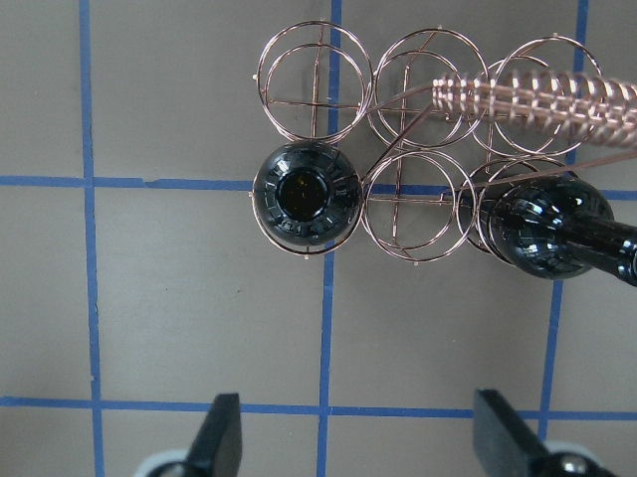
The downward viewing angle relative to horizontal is 82 degrees.
